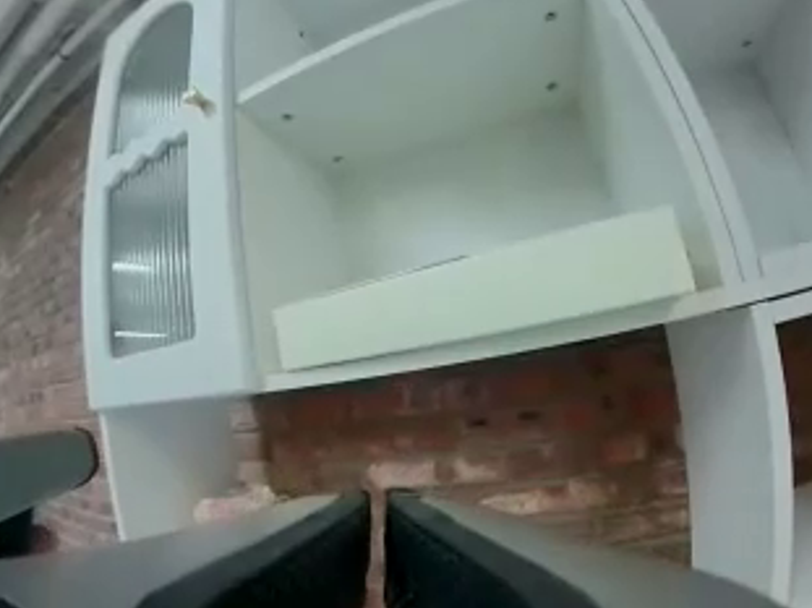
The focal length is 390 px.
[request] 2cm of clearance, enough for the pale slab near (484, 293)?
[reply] nope
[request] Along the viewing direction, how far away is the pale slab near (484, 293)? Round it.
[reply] 27cm
